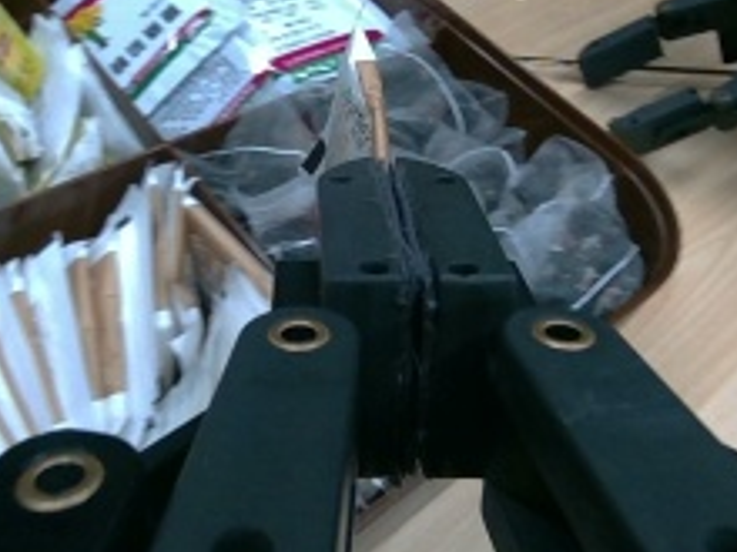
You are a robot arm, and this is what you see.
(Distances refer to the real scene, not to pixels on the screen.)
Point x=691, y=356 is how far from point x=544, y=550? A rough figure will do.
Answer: 23 centimeters
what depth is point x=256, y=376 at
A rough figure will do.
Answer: 7 centimeters
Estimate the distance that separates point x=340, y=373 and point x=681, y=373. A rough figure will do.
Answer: 24 centimeters
